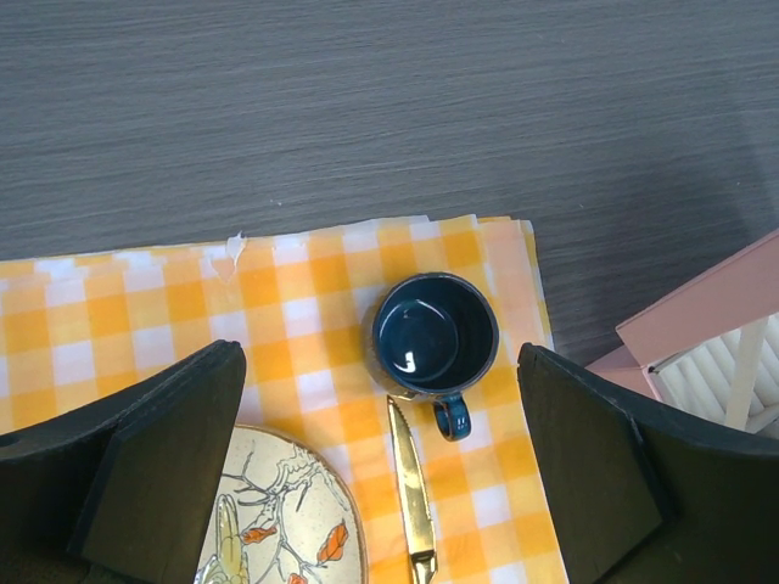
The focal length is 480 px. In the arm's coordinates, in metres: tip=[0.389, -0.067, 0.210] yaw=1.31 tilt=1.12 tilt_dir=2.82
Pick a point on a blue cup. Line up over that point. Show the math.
Blue cup: pixel (433, 325)
Going straight down, the gripper lands at: (347, 385)
Offset right in the image ≈ 0.060 m
Offset up in the image ≈ 0.043 m
Image right, in the arm's axes = (cos(yaw), sin(yaw)) = (cos(1.31), sin(1.31)) = (0.258, 0.966)
Image up, in the arm's axes = (-sin(yaw), cos(yaw)) = (-0.966, 0.258)
Move = offset right × image right + offset up × image up = 0.060 × (0.258, 0.966) + 0.043 × (-0.966, 0.258) = (-0.026, 0.069) m
Goal = tip + move = (0.389, -0.067) + (-0.026, 0.069) = (0.363, 0.002) m
Distance to move = √((-0.026)² + 0.069²) = 0.074 m
Lined up before moving (within 0.02 m)? 0.074 ≥ 0.02, so no
